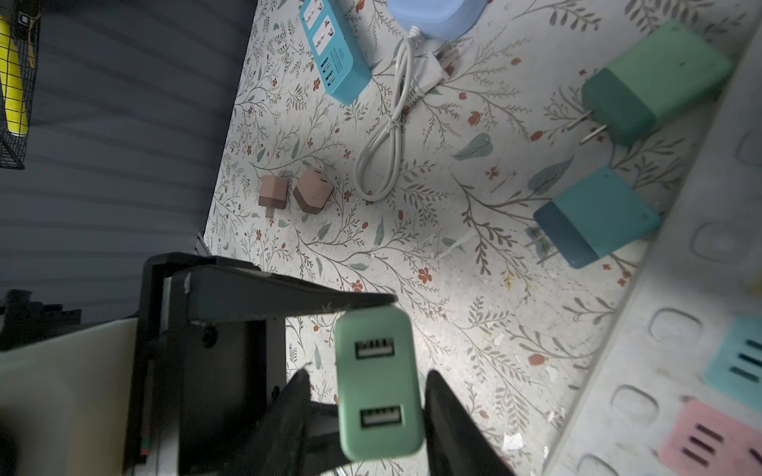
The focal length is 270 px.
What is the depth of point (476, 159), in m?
0.228
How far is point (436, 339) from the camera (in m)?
0.240
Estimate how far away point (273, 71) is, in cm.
47.6
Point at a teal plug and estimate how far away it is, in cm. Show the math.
Pixel: (377, 372)
Edge pixels: (337, 386), (417, 379)
Apparent size = √((417 − 337)² + (386 − 379)²) = 80 px
True size ≈ 2.5 cm
Distance from the camera = focal length × true size ÷ apparent size = 270 × 2.5 ÷ 80 = 8.4 cm
